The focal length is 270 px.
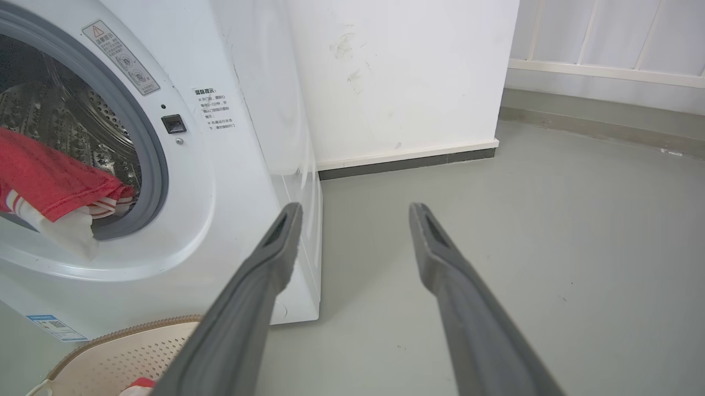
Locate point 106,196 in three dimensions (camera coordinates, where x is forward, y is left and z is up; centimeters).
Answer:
(42.4, 39.0, -0.5)

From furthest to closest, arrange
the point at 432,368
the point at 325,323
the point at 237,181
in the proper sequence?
the point at 325,323 → the point at 432,368 → the point at 237,181

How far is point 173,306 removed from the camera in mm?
512

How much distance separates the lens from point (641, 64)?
1066 mm

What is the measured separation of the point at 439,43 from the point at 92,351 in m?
1.099

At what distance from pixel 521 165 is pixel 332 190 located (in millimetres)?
696

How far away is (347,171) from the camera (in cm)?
105.4

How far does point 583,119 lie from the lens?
1090 millimetres

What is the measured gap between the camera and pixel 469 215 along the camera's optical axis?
0.809 metres

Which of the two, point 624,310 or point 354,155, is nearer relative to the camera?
point 624,310

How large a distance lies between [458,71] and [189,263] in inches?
35.63

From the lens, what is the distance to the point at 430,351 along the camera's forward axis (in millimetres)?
523

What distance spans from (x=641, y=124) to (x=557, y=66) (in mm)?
405

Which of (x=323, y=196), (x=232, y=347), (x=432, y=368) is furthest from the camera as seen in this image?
(x=323, y=196)

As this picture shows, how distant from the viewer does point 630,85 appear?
1.171 metres

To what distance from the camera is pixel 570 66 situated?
1.150 metres

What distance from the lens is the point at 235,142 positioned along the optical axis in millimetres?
326

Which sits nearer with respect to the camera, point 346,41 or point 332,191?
point 346,41

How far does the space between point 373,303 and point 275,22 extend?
2.024 ft

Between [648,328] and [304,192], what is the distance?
74.3cm

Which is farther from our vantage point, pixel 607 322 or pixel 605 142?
pixel 605 142

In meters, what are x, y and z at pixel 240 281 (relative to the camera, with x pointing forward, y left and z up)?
(0.075, 0.030, -0.025)

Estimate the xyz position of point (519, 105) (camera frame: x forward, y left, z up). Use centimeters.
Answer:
(127.7, -80.8, 42.0)
